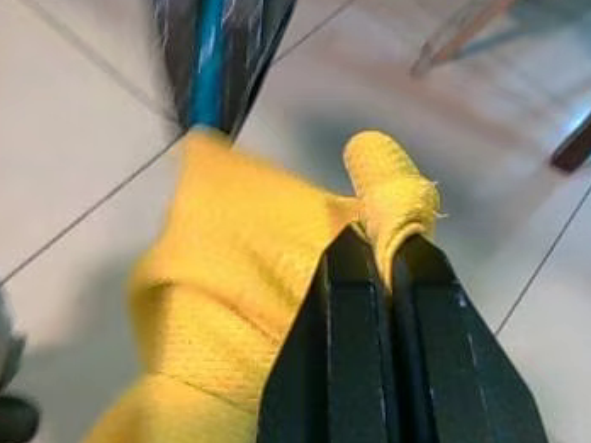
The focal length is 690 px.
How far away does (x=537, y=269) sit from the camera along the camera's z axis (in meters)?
1.008

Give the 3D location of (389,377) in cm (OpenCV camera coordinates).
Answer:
(1.1, 1.7, 7.7)

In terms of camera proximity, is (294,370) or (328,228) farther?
(328,228)

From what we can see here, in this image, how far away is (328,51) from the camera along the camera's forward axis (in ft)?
3.666

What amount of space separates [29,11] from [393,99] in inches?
23.25

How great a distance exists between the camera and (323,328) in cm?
8.1

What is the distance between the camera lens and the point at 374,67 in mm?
1123

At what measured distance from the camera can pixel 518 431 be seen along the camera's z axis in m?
0.072

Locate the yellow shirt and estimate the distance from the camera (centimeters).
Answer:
(226,272), 11.9 centimeters

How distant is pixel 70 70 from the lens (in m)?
1.011

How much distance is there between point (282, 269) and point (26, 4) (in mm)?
1081

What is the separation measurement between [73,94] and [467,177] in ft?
2.001

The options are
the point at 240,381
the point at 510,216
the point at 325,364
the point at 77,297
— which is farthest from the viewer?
the point at 510,216

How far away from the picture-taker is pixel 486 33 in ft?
3.956

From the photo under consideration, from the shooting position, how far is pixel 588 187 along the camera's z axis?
1092mm

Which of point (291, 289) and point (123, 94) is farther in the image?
point (123, 94)

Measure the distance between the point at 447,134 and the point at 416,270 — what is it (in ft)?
3.400

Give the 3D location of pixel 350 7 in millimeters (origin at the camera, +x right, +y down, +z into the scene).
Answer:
(97, -376, 1168)
